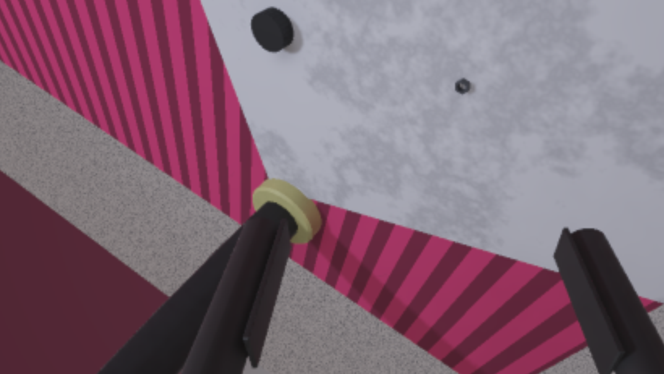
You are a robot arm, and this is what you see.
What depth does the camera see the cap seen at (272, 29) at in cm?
It's roughly 34.1cm from the lens.
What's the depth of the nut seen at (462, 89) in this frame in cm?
Looks like 28.7cm.
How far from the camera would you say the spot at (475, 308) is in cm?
Close to 45.2cm.
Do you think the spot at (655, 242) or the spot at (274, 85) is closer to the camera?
I'd say the spot at (655, 242).
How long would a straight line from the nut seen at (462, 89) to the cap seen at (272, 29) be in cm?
Somewhere around 16.2cm.
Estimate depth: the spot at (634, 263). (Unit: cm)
That's 29.6cm.
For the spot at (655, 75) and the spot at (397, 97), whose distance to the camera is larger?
I'd go with the spot at (397, 97).
